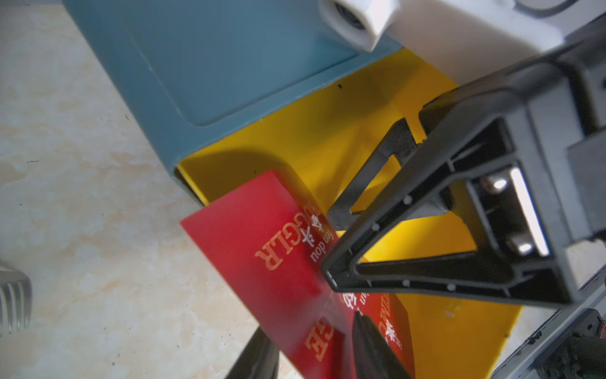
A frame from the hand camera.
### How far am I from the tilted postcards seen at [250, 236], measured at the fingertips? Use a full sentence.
The tilted postcards seen at [250, 236] is located 4.7 cm from the end effector's fingertips.

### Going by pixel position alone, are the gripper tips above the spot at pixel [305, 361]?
Yes.

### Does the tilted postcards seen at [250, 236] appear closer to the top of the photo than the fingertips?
Yes.

